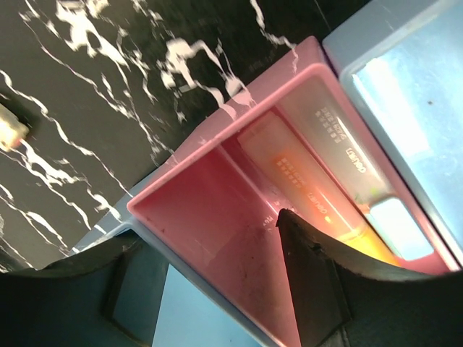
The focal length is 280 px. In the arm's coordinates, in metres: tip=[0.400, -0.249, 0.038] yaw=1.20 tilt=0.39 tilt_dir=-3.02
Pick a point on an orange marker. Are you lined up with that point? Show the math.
Orange marker: at (347, 236)
Where the gripper would land: (228, 212)
Gap right in the picture ≈ 0.065 m
Gap up in the picture ≈ -0.015 m
Picture right, in the arm's axes = (cos(yaw), sin(yaw)) = (cos(1.20), sin(1.20)) = (0.362, 0.932)
Picture up, in the arm's axes = (-sin(yaw), cos(yaw)) = (-0.932, 0.362)
Move = gap right × picture right + gap up × picture up = 0.065 × (0.362, 0.932) + (-0.015) × (-0.932, 0.362) = (0.038, 0.055) m
Target = tip + move = (0.400, -0.249) + (0.038, 0.055) = (0.438, -0.194) m
Distance to move = √(0.038² + 0.055²) = 0.067 m
Lined up (within 0.02 m)? 0.067 ≥ 0.02, so no
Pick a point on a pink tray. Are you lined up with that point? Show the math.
Pink tray: at (210, 217)
Where the gripper would land: (228, 212)
Gap right in the picture ≈ -0.004 m
Gap up in the picture ≈ 0.015 m
Picture right, in the arm's axes = (cos(yaw), sin(yaw)) = (cos(1.20), sin(1.20)) = (0.362, 0.932)
Picture up, in the arm's axes = (-sin(yaw), cos(yaw)) = (-0.932, 0.362)
Move = gap right × picture right + gap up × picture up = -0.004 × (0.362, 0.932) + 0.015 × (-0.932, 0.362) = (-0.015, 0.002) m
Target = tip + move = (0.400, -0.249) + (-0.015, 0.002) = (0.385, -0.247) m
Distance to move = √((-0.015)² + 0.002²) = 0.015 m
Lined up (within 0.02 m)? 0.015 < 0.02, so yes
